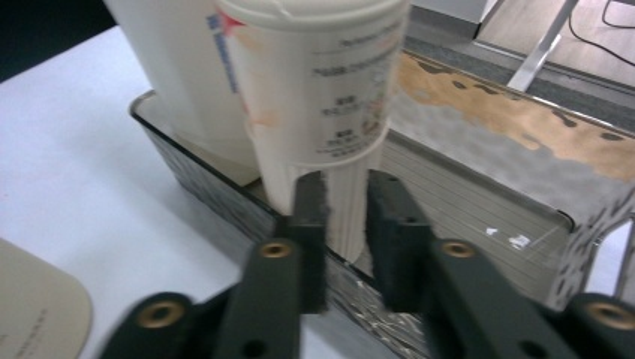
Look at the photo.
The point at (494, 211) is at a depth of 0.23 meters.
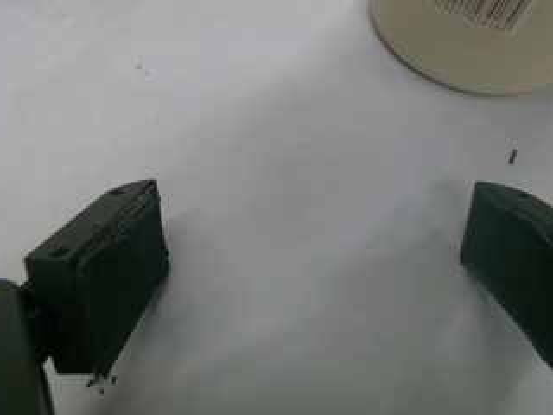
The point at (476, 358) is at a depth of 0.09 meters.
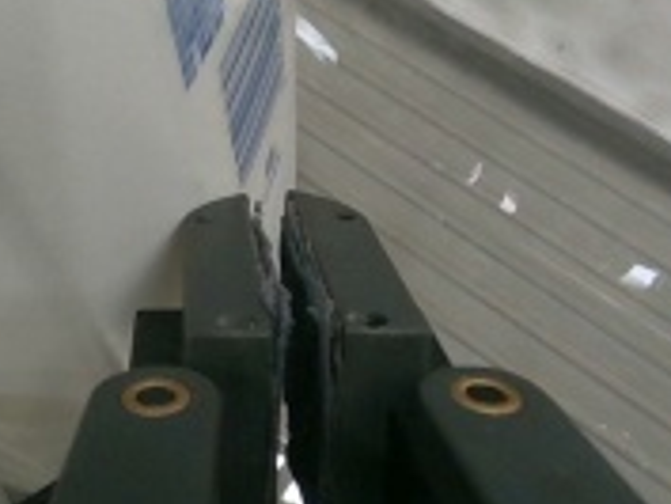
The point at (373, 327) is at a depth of 0.08 meters.
